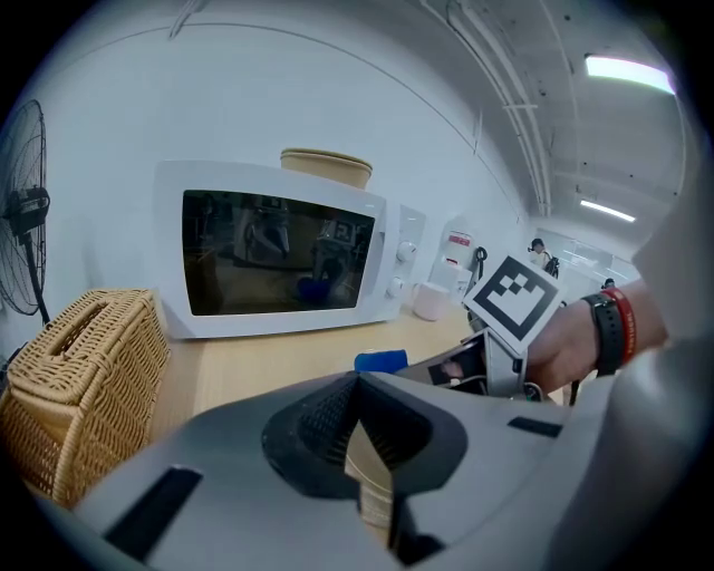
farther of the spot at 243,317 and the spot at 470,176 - The spot at 470,176
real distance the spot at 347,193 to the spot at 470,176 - 200.8 cm
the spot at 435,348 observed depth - 32.9 cm
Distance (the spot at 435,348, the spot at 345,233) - 29.4 cm
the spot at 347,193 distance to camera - 22.8 cm
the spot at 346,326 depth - 35.3 cm
